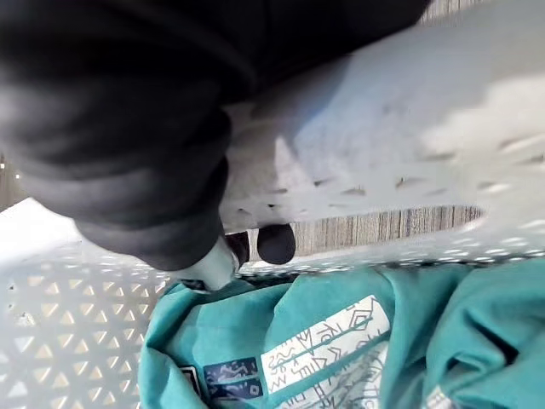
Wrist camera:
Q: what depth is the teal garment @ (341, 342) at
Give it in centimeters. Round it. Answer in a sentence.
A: The camera is separated from the teal garment @ (341, 342) by 16 centimeters.
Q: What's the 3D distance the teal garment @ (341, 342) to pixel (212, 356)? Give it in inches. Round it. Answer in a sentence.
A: Pixel (212, 356) lies at a distance from the teal garment @ (341, 342) of about 3 inches.
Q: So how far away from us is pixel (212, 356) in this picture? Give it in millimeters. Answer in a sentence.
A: Pixel (212, 356) lies at roughly 171 millimeters from the camera.
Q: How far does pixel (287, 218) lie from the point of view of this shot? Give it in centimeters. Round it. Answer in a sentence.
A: Along the camera's viewing axis, pixel (287, 218) is 9 centimeters out.
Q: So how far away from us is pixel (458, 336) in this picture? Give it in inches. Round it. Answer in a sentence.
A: The z-distance from the camera to pixel (458, 336) is 5 inches.
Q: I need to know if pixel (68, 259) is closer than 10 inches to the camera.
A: Yes.
